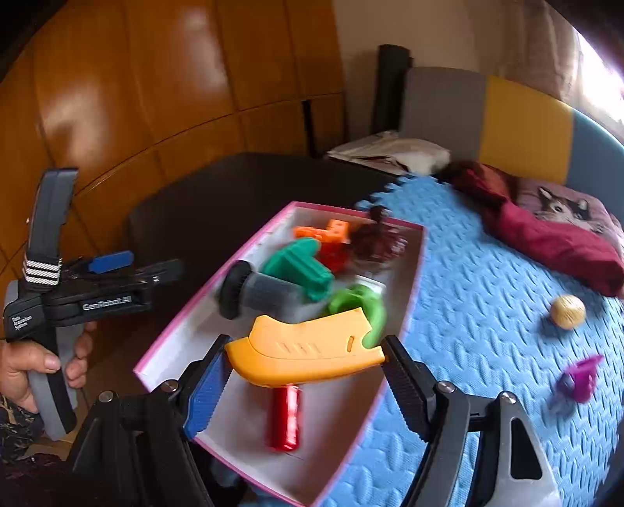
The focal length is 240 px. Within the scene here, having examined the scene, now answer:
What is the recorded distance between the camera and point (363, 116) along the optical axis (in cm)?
121.7

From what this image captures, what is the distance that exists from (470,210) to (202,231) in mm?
479

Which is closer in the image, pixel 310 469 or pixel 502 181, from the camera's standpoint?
pixel 310 469

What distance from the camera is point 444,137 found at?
735 millimetres

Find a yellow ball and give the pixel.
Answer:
(568, 311)

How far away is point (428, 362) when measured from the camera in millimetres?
176

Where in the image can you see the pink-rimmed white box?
(218, 273)

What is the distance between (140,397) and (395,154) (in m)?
0.692

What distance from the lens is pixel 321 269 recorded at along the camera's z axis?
8.73 inches

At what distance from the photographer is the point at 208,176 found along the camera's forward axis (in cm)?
67.9

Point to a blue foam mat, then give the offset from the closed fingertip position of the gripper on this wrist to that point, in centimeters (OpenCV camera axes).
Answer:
(468, 273), offset (19.1, -3.5, 10.9)

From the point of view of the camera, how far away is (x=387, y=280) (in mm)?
244

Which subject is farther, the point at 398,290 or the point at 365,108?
the point at 365,108

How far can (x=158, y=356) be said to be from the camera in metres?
0.185

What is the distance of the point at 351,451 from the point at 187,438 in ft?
0.342

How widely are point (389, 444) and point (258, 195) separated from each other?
0.476 m

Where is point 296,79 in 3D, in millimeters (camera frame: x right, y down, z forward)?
(-49, -972, 922)

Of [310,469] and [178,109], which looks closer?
[310,469]

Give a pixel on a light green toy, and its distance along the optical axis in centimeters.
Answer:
[363,300], 18.6 centimeters

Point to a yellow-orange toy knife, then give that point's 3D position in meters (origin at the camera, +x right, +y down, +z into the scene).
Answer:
(312, 343), at (0.003, 0.031, 0.100)

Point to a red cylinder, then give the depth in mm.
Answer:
(285,417), 137 mm

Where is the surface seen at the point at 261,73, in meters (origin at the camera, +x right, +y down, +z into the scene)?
(-0.203, -0.896, 0.787)

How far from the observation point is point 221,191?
54.7cm
